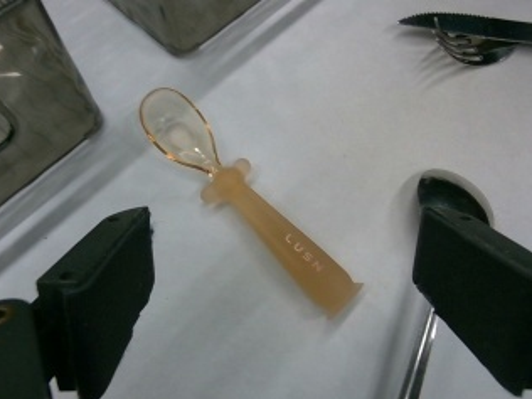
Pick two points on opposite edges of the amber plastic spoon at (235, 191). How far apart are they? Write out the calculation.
Physical size: about 14.2 cm
Edge pixels: (146, 96), (344, 307)
Apparent size = sqrt((344 - 146)^2 + (307 - 96)^2) = 289 px
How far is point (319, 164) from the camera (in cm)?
18.1
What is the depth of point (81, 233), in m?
0.164
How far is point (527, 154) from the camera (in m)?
0.188
